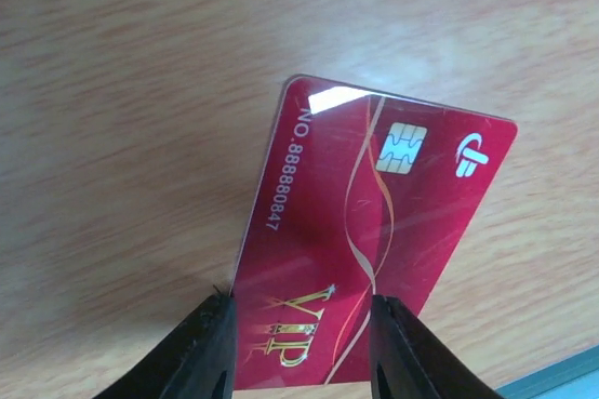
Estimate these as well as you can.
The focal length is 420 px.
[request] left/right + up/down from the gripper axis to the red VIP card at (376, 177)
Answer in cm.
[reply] 1.5 cm to the right / 3.2 cm up
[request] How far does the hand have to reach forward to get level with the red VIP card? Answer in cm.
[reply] 0.8 cm
